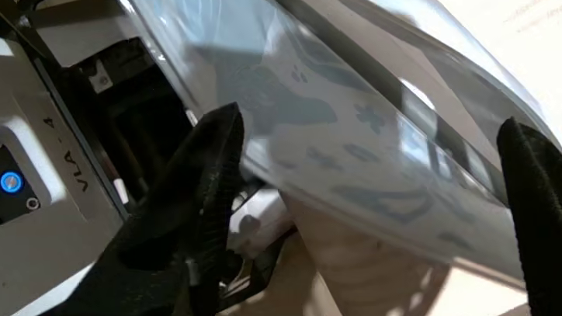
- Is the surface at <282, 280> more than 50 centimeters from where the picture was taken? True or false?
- true
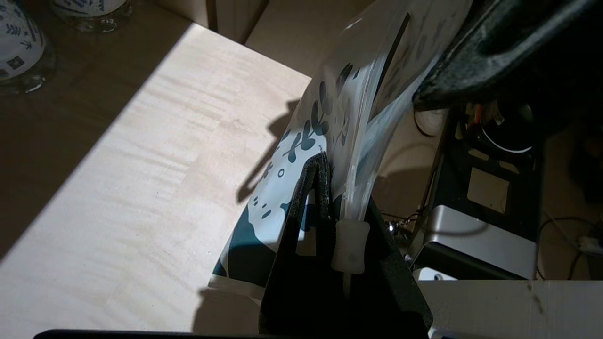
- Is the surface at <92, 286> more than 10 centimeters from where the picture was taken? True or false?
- true
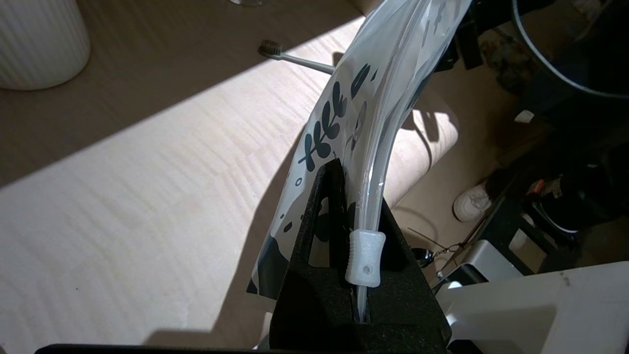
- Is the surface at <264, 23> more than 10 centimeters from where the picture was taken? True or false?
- true
